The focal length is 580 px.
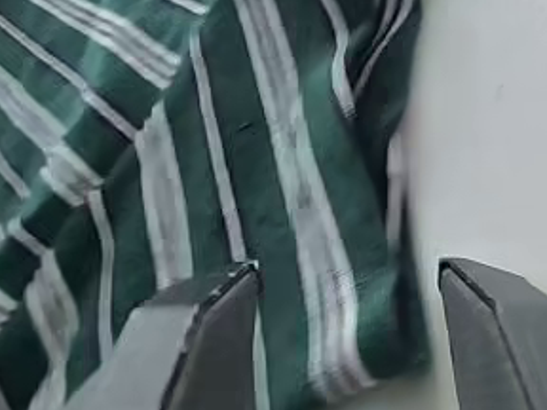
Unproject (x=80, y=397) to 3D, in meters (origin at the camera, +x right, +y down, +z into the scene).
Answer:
(-0.021, 0.021, 0.063)

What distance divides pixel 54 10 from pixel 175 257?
12.8 cm

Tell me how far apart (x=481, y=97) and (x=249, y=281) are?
6.1cm

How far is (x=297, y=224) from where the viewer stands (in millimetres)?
132

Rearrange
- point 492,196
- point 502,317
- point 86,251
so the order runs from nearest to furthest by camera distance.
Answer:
point 502,317, point 492,196, point 86,251

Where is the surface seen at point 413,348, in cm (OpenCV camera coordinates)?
(2.8, 2.8, 11.0)

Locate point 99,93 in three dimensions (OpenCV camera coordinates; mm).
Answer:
(-53, -34, 190)

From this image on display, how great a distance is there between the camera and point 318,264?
0.13m

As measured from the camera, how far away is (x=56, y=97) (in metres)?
0.21

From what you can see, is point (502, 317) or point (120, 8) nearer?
point (502, 317)

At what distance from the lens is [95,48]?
20.4cm

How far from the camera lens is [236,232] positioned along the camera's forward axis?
0.14 m

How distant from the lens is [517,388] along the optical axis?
59 millimetres

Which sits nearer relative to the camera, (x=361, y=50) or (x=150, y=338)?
(x=150, y=338)

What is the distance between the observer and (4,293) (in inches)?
7.44

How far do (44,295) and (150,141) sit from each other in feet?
0.20

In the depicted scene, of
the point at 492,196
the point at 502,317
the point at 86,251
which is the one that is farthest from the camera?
the point at 86,251

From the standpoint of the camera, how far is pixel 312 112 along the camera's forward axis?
5.34 inches

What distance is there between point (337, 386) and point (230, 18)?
0.10 m

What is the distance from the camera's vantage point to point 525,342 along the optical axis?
64 mm

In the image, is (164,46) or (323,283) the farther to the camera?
(164,46)

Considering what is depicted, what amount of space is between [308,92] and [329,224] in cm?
3.3

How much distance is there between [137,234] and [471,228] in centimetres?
9.8
